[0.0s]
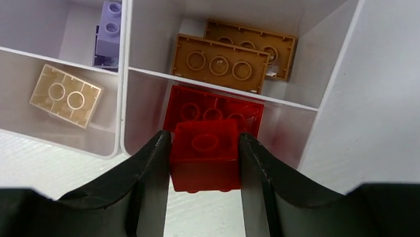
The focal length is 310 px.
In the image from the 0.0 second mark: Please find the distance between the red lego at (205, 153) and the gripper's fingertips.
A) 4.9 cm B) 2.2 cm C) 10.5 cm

B) 2.2 cm

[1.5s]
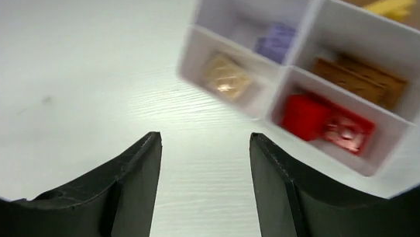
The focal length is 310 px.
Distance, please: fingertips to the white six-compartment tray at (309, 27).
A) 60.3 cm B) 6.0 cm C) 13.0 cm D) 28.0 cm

C) 13.0 cm

